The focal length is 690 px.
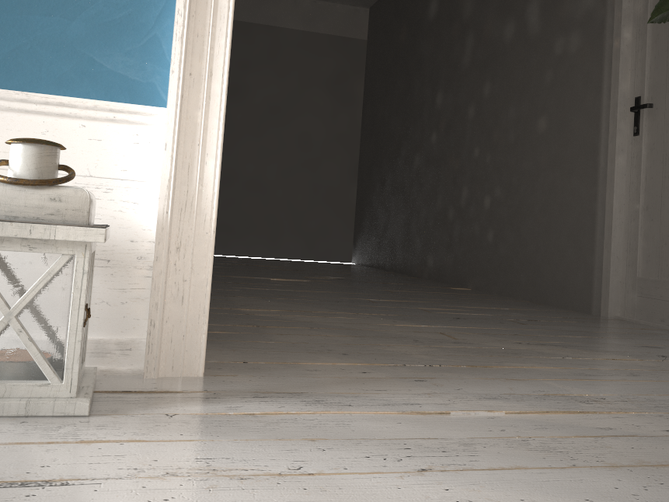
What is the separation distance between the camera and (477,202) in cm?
504

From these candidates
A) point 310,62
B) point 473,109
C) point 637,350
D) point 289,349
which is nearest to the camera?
point 289,349

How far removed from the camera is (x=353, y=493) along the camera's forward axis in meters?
0.94

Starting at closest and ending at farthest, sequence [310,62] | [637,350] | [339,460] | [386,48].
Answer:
1. [339,460]
2. [637,350]
3. [386,48]
4. [310,62]

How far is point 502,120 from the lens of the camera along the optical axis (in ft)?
15.5

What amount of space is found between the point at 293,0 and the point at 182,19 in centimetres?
659

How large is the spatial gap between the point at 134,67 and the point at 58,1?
0.21m

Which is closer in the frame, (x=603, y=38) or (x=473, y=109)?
(x=603, y=38)

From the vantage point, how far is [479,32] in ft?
16.8

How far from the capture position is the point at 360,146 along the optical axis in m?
7.90

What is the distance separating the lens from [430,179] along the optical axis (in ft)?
19.3

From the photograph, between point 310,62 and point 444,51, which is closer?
point 444,51

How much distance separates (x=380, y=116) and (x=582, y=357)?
5338 mm

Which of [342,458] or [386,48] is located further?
[386,48]

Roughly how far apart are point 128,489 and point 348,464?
326mm

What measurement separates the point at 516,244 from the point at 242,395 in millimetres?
3377

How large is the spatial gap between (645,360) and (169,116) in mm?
1712

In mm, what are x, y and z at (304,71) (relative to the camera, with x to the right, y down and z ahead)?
(-347, -2056, 7719)

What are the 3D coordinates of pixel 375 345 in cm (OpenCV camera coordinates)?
(13, 29, 219)

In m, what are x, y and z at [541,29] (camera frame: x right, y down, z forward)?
(1.33, -1.41, 4.29)

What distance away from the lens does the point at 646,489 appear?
105 centimetres

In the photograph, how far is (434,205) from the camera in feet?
19.0

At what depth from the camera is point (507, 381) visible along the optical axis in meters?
1.76
